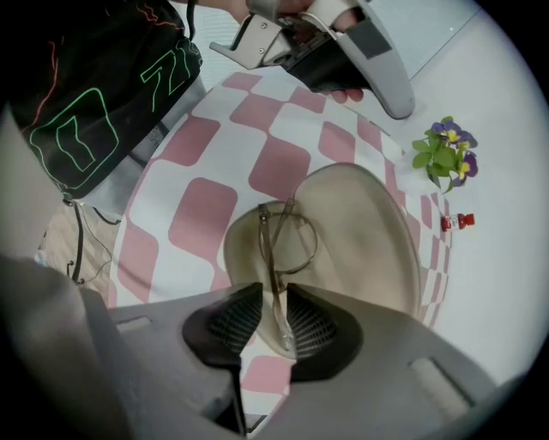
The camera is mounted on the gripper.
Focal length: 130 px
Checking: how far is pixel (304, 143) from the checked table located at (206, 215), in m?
~0.185 m.

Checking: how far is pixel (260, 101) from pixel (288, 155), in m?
~0.138 m.

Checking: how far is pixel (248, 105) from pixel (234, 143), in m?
~0.100 m.

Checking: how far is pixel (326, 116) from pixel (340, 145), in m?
~0.078 m.

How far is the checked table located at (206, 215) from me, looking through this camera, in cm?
~15.2 cm.

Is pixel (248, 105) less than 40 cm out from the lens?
Yes.

